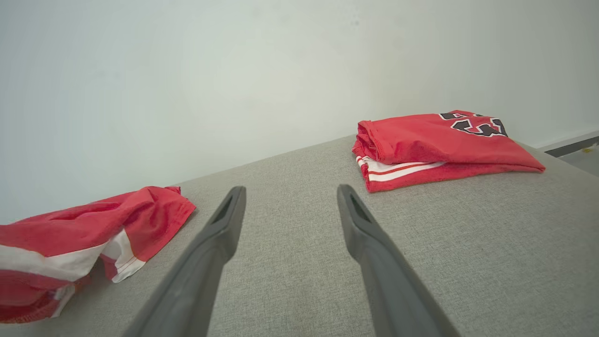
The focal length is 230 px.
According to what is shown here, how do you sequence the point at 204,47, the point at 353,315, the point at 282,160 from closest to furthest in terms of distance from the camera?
the point at 353,315 < the point at 282,160 < the point at 204,47

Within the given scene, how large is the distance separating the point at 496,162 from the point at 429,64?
16.91 inches

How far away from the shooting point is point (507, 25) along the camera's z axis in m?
0.54

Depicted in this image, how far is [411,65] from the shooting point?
22.27 inches

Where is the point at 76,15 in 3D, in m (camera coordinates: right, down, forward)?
(-0.493, -0.378, 0.464)

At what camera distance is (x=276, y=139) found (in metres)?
0.63

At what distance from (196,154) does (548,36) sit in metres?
1.00

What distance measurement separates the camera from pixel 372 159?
318 mm

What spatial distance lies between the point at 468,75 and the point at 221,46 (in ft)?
2.07

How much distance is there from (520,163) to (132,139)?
789mm

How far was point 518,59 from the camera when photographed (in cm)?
57.4

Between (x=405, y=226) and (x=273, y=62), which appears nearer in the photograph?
(x=405, y=226)

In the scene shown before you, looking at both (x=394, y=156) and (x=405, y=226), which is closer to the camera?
(x=405, y=226)

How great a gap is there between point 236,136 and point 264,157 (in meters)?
0.09

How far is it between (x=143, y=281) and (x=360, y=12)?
2.113ft

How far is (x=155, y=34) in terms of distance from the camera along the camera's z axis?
49.6 centimetres

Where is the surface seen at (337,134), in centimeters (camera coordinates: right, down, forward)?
(10.3, -14.4, 63.3)

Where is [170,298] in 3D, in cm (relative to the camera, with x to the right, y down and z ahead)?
(-3.3, 2.9, 5.7)

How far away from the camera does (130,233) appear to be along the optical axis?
25.4cm

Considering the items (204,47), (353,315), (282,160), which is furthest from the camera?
(204,47)

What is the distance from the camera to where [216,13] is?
0.49 m

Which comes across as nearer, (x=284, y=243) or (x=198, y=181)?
(x=284, y=243)

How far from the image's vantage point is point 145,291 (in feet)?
0.77
